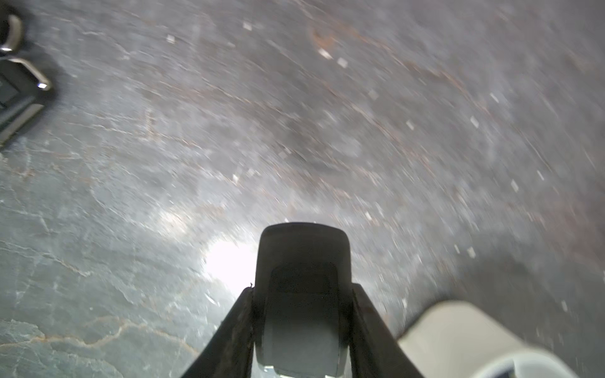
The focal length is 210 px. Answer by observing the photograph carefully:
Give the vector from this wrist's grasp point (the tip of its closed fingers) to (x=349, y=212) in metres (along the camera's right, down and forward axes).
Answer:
(0.040, -0.025, 0.086)

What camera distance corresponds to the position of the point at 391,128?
17.3 centimetres

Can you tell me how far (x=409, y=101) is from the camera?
0.171 m

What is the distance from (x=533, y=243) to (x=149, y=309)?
35.9cm

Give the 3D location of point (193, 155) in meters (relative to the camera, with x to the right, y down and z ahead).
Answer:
(-0.082, -0.018, 0.161)

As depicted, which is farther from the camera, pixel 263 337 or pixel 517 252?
pixel 517 252

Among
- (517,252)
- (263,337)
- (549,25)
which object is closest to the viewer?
(263,337)

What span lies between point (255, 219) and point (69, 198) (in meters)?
0.137

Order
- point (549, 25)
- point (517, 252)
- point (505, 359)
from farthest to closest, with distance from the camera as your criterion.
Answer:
point (517, 252)
point (549, 25)
point (505, 359)

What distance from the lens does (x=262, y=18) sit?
0.150 m

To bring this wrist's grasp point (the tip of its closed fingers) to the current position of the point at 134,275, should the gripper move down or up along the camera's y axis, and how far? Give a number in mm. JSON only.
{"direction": "down", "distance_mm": 22}

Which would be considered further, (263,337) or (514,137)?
(514,137)

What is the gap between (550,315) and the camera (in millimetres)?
225

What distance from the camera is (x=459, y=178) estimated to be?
0.612 feet

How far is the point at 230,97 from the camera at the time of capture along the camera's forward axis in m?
0.157

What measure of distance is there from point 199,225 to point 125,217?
5.5cm

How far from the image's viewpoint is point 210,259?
17.6 cm

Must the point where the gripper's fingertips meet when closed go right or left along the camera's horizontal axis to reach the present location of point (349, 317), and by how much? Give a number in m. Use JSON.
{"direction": "right", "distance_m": 0.018}

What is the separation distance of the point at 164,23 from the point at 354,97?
0.466 ft

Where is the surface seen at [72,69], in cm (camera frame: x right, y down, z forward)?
(-15.6, -7.1, 14.4)

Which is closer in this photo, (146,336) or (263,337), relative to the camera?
(263,337)

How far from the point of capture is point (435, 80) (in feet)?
0.557

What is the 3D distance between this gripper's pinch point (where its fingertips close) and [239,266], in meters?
0.102

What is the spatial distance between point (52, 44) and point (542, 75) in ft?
1.220

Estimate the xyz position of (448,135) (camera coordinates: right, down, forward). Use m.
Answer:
(0.124, -0.036, 0.179)

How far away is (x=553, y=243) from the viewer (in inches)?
8.24

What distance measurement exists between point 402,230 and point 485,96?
125 millimetres
